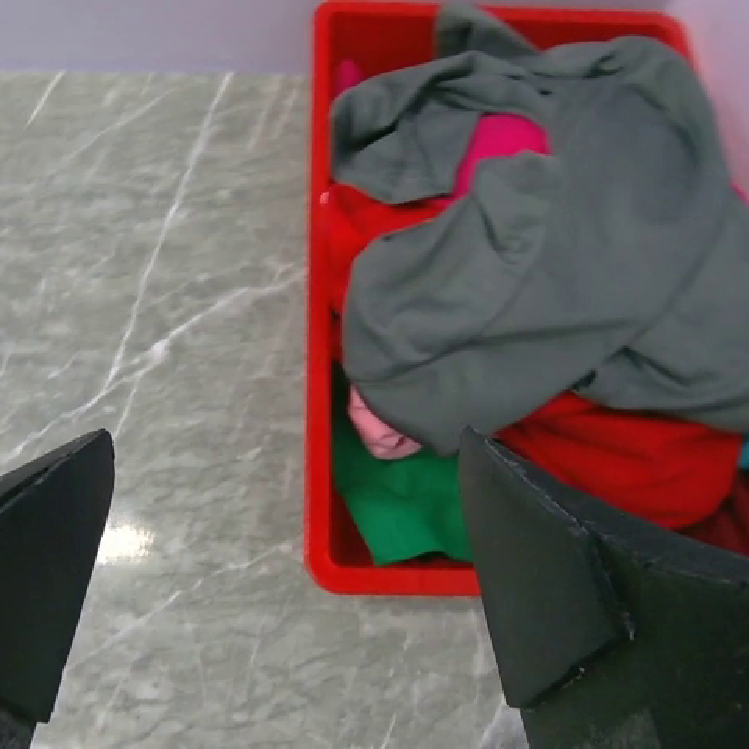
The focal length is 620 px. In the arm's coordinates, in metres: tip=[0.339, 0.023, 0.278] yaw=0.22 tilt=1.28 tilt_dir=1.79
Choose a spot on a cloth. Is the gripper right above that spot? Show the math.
Cloth: at (601, 269)
Going straight down, the gripper lands at: (295, 562)
Gap right in the picture ≈ 0.161 m
Gap up in the picture ≈ 0.132 m
Picture right, in the arm's axes = (cos(yaw), sin(yaw)) = (cos(0.22), sin(0.22)) = (0.976, 0.218)
Picture up, in the arm's axes = (-sin(yaw), cos(yaw)) = (-0.218, 0.976)
Move = gap right * picture right + gap up * picture up = 0.161 * (0.976, 0.218) + 0.132 * (-0.218, 0.976) = (0.128, 0.164) m
New position = tip + move = (0.339, 0.023) + (0.128, 0.164) = (0.467, 0.187) m
Distance to move = sqrt(0.128^2 + 0.164^2) = 0.208 m
Lined up (within 0.02 m)? 0.208 >= 0.02, so no
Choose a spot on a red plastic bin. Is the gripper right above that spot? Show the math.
Red plastic bin: at (376, 35)
Going straight down, the gripper lands at: (295, 562)
Gap right in the picture ≈ 0.062 m
Gap up in the picture ≈ 0.386 m
Picture right, in the arm's axes = (cos(yaw), sin(yaw)) = (cos(0.22), sin(0.22)) = (0.976, 0.218)
Picture up, in the arm's axes = (-sin(yaw), cos(yaw)) = (-0.218, 0.976)
Move = gap right * picture right + gap up * picture up = 0.062 * (0.976, 0.218) + 0.386 * (-0.218, 0.976) = (-0.024, 0.390) m
New position = tip + move = (0.339, 0.023) + (-0.024, 0.390) = (0.315, 0.413) m
Distance to move = sqrt((-0.024)^2 + 0.390^2) = 0.391 m
Lined up (within 0.02 m)? 0.391 >= 0.02, so no
